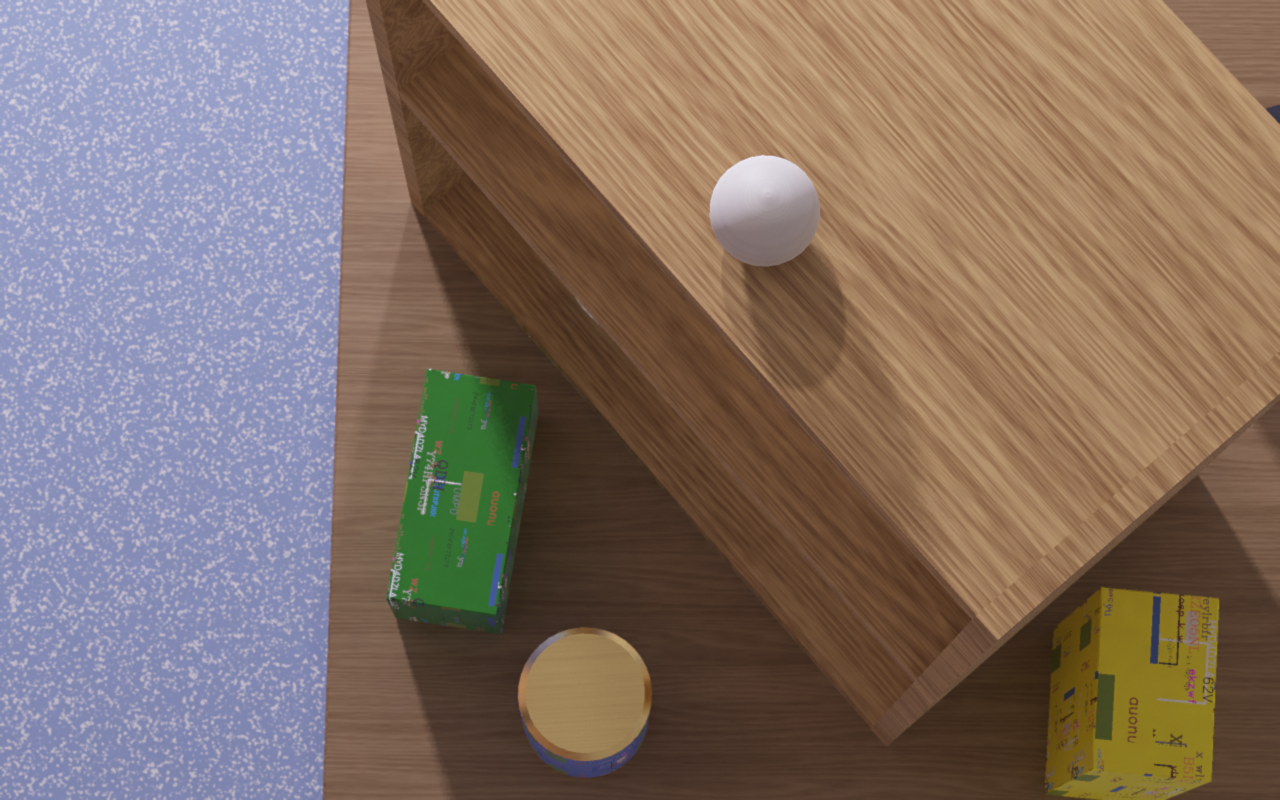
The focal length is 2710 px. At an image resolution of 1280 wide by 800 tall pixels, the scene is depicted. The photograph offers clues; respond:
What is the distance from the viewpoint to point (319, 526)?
2.259 metres

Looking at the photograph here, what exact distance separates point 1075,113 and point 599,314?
0.308 metres

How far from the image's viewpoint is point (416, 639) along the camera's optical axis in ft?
5.278

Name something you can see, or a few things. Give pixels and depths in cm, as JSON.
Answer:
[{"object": "can", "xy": [585, 701], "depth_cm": 149.2}]

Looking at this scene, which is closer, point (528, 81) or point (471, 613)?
point (528, 81)

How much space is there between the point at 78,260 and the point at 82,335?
0.217ft

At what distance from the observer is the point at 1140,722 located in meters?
1.447

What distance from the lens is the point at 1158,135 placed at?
1210 millimetres

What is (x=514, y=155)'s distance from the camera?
4.701 feet

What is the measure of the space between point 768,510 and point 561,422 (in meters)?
0.275

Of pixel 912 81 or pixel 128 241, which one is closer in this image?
pixel 912 81

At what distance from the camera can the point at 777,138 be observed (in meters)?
1.207

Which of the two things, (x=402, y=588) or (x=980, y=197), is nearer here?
(x=980, y=197)

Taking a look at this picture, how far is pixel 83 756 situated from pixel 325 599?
0.234 m

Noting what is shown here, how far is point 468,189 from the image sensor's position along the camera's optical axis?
165.8 centimetres

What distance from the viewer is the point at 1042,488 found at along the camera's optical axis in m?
1.173

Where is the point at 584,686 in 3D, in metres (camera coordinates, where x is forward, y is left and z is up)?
(1.494, 0.031, -0.158)

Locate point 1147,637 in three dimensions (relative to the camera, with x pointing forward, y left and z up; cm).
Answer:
(145.8, -27.3, -12.8)
